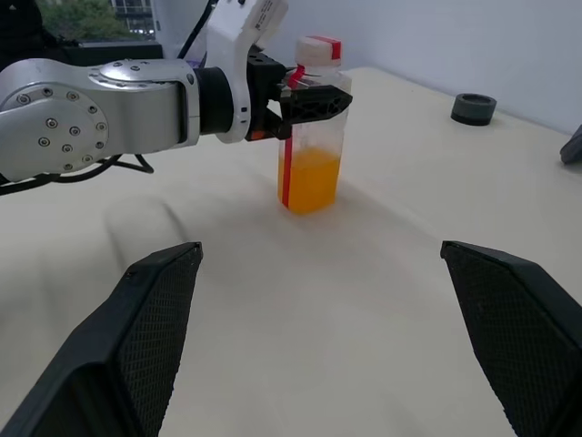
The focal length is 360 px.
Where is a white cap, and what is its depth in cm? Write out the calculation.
Location: (316, 50)
Edge pixels: (296, 51), (341, 51)
Size in pixels = 341 - 296 = 45 px
True size ~ 3.8 cm
Distance = focal length * true size / size in pixels = 360 * 3.8 / 45 = 30.4 cm
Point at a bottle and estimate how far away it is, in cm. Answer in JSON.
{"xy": [310, 157], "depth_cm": 33.5}
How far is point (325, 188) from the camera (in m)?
0.367
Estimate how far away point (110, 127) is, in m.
0.232
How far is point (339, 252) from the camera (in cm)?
31.7
